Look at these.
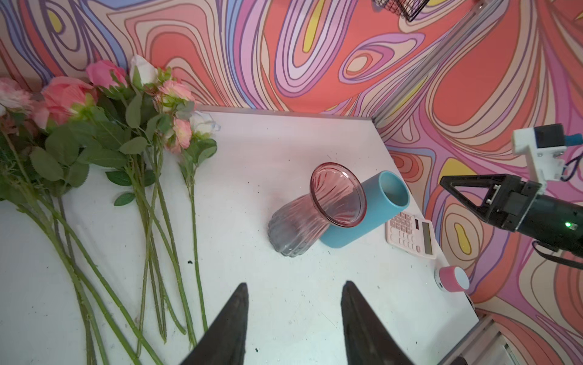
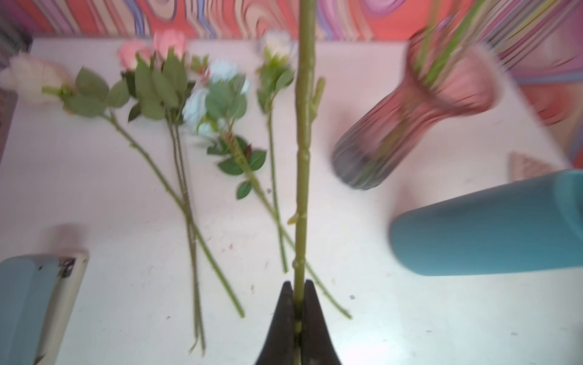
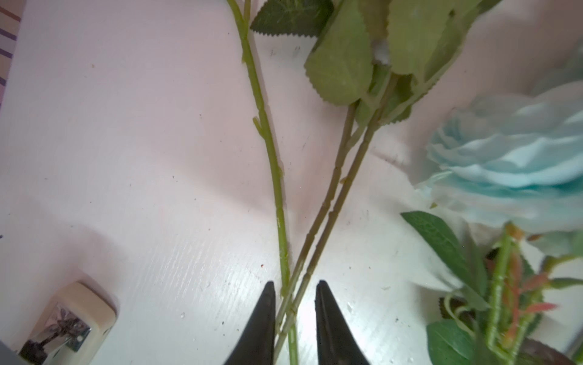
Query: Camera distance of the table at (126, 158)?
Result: 5.2 inches
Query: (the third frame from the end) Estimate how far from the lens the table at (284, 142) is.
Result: 23.8 inches
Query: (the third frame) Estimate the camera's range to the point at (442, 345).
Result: 4.5 inches
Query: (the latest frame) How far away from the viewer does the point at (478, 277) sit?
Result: 4.0 inches
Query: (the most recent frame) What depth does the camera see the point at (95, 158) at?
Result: 5.2 inches
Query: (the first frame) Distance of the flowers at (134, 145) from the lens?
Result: 13.5 inches
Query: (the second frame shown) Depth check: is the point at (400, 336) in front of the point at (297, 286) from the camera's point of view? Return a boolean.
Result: false
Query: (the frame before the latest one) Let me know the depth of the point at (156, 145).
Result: 13.5 inches
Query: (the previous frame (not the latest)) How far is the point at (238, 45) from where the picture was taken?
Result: 18.4 inches
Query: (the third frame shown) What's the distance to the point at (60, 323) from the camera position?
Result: 5.0 inches
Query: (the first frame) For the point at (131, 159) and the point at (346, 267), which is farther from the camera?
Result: the point at (346, 267)
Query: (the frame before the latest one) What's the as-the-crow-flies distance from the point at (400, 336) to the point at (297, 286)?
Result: 12.6 inches
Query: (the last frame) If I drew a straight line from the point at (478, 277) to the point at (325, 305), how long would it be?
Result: 3.3 inches
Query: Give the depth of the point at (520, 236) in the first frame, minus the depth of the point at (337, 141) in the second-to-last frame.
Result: 5.4 inches
